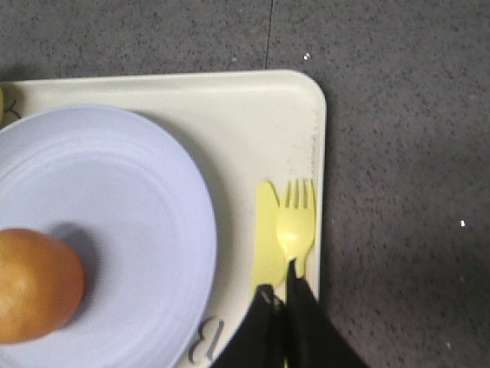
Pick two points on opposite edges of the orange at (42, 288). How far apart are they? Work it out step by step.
Real size ≈ 6.2 cm
Endpoints: (42, 234), (42, 336)
Size in pixels = 336 - 234 = 102 px
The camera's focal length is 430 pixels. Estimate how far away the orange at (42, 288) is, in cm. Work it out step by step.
Depth = focal length × real size / size in pixels = 430 × 6.2 / 102 = 26.1 cm
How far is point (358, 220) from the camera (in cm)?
28.3
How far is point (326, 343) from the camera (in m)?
0.083
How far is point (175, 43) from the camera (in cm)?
34.9
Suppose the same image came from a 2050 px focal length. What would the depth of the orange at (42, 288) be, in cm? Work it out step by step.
Depth = focal length × real size / size in pixels = 2050 × 6.2 / 102 = 124.6 cm
